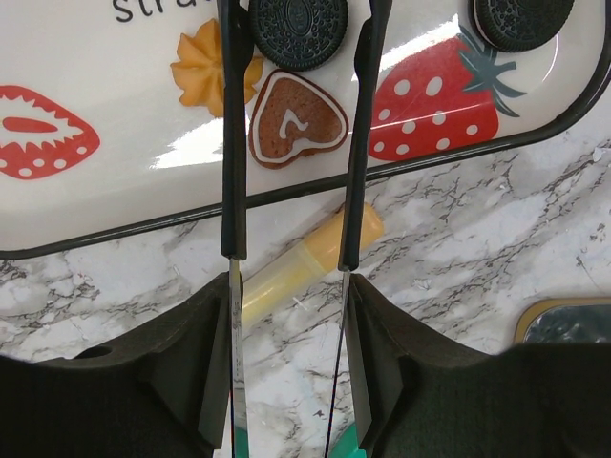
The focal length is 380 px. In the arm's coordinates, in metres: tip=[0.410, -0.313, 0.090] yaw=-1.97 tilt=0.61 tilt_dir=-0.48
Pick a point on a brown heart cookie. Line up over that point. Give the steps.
Brown heart cookie: at (298, 121)
Going straight down, the gripper lands at: (290, 235)
Gap right in the picture ≈ 0.005 m
Gap up in the picture ≈ 0.062 m
Picture right, in the arm's axes = (cos(yaw), sin(yaw)) = (cos(-1.97), sin(-1.97)) = (-0.389, -0.921)
Picture up, in the arm's axes = (-sin(yaw), cos(yaw)) = (0.921, -0.389)
Move = gap right × picture right + gap up × picture up = 0.005 × (-0.389, -0.921) + 0.062 × (0.921, -0.389) = (0.055, -0.029) m
Target = tip + move = (0.410, -0.313) + (0.055, -0.029) = (0.465, -0.342) m
Length of the move = √(0.055² + (-0.029)²) = 0.062 m
Lined up already (within 0.02 m)? 0.062 ≥ 0.02, so no
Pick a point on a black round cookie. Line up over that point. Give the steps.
Black round cookie: at (516, 26)
Going straight down, the gripper lands at: (290, 235)
Gap right in the picture ≈ 0.108 m
Gap up in the picture ≈ 0.105 m
Picture right, in the arm's axes = (cos(yaw), sin(yaw)) = (cos(-1.97), sin(-1.97)) = (-0.389, -0.921)
Picture up, in the arm's axes = (-sin(yaw), cos(yaw)) = (0.921, -0.389)
Move = gap right × picture right + gap up × picture up = 0.108 × (-0.389, -0.921) + 0.105 × (0.921, -0.389) = (0.055, -0.140) m
Target = tip + move = (0.410, -0.313) + (0.055, -0.140) = (0.465, -0.453) m
Length of the move = √(0.055² + (-0.140)²) = 0.150 m
Lined up already (within 0.02 m)? 0.150 ≥ 0.02, so no
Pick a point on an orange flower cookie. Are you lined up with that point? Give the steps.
Orange flower cookie: at (198, 72)
Going straight down, the gripper lands at: (290, 235)
Gap right in the picture ≈ -0.041 m
Gap up in the picture ≈ 0.085 m
Picture right, in the arm's axes = (cos(yaw), sin(yaw)) = (cos(-1.97), sin(-1.97)) = (-0.389, -0.921)
Picture up, in the arm's axes = (-sin(yaw), cos(yaw)) = (0.921, -0.389)
Move = gap right × picture right + gap up × picture up = -0.041 × (-0.389, -0.921) + 0.085 × (0.921, -0.389) = (0.094, 0.005) m
Target = tip + move = (0.410, -0.313) + (0.094, 0.005) = (0.504, -0.308) m
Length of the move = √(0.094² + 0.005²) = 0.094 m
Lined up (within 0.02 m)? 0.094 ≥ 0.02, so no
